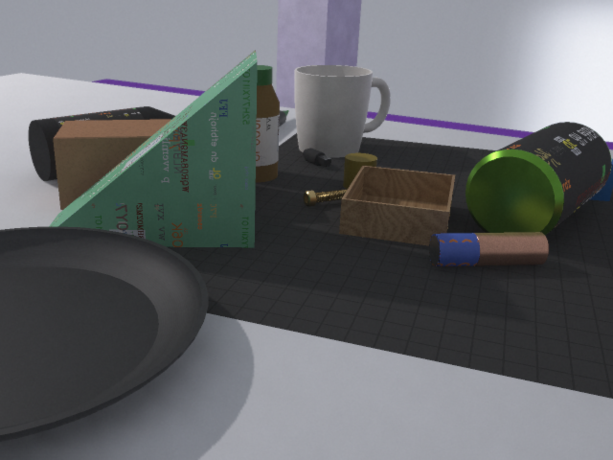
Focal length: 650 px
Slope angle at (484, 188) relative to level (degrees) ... 90 deg
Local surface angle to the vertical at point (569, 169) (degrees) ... 38 deg
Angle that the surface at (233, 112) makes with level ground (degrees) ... 90 deg
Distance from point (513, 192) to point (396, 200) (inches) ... 4.2 in
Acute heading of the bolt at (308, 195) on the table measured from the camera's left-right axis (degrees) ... 25 deg
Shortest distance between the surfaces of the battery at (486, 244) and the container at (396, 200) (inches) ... 0.6 in
